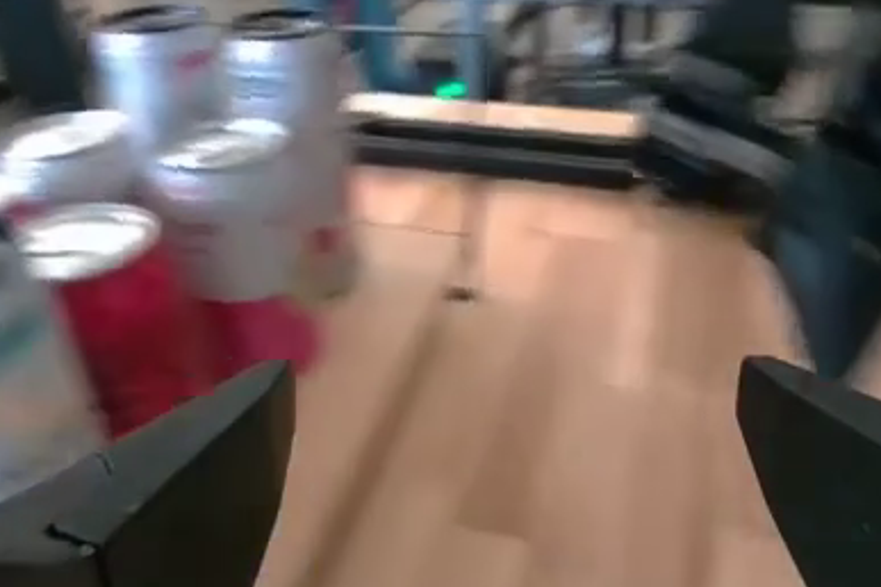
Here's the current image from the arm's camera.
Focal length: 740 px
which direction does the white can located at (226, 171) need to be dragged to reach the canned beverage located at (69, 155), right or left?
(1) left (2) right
1
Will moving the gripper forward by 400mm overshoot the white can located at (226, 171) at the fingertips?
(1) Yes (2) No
1
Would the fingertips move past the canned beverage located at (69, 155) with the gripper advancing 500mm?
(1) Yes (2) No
1
